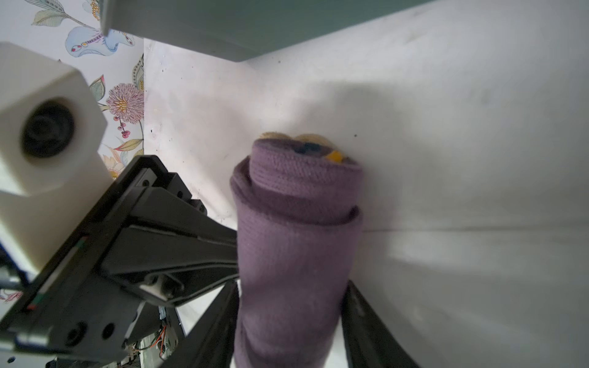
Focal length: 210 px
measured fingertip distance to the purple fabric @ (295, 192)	5 cm
